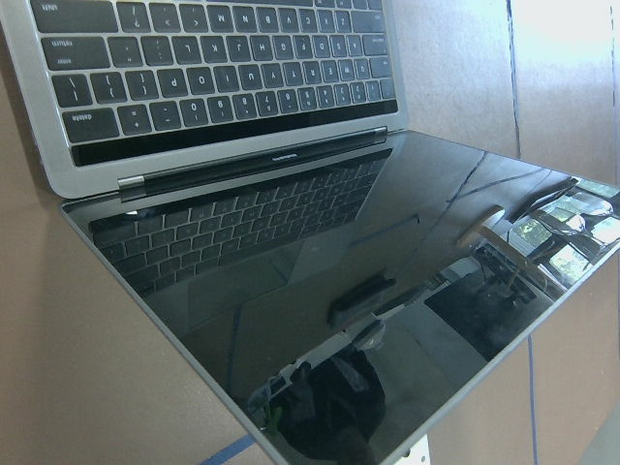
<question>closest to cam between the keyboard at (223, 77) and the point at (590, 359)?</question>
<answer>the keyboard at (223, 77)</answer>
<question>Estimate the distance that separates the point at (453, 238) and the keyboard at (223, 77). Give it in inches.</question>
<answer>7.1 in</answer>
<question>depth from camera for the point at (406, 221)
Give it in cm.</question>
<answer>24.8 cm</answer>
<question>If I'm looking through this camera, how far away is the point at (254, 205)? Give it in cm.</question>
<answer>26.8 cm</answer>
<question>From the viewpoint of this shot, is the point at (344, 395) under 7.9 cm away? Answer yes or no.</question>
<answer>no</answer>
